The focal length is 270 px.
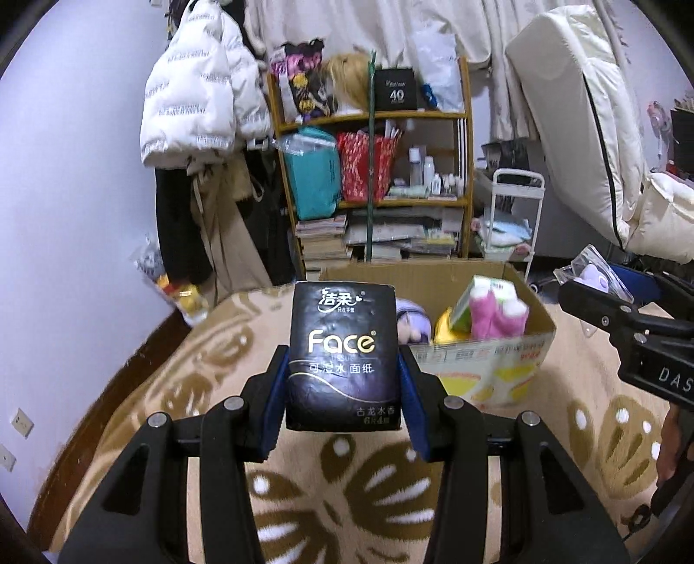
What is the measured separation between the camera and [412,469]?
0.681 feet

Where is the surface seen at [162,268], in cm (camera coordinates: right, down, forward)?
(-70.6, -5.6, 87.2)

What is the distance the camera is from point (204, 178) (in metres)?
0.80

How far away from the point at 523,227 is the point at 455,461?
1.02 meters

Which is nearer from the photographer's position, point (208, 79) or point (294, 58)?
point (208, 79)

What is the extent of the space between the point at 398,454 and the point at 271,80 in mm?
1065

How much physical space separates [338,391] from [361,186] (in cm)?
89.3

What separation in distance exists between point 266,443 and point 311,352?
43mm

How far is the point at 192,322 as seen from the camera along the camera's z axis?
104.1 cm

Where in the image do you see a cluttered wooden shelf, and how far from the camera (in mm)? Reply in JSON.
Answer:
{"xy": [372, 173], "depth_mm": 816}

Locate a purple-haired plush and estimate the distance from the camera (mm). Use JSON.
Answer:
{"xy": [412, 321], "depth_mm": 291}

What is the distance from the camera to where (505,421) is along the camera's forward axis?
0.226 feet

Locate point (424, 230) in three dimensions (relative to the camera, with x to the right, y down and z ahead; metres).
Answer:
(0.325, -0.211, 1.020)

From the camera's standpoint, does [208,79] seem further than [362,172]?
No

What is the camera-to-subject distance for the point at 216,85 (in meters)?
0.54

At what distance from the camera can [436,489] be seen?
0.604 ft

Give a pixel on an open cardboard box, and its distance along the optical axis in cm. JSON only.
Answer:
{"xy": [482, 352], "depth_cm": 19.9}

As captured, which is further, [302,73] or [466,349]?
[302,73]

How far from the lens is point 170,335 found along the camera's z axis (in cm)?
106.2

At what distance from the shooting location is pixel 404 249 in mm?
1036
